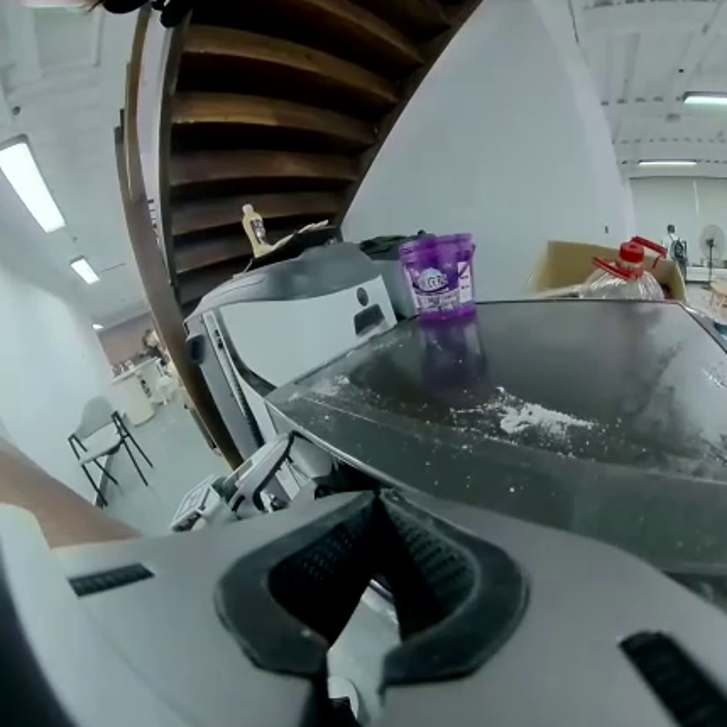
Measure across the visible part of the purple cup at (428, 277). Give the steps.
Actual size ~ 14.4 cm
Edges: (404, 277), (472, 277)
Size in pixels = 472 - 404 = 68 px
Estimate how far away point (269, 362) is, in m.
0.618
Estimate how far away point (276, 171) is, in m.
1.106
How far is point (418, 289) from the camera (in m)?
0.541
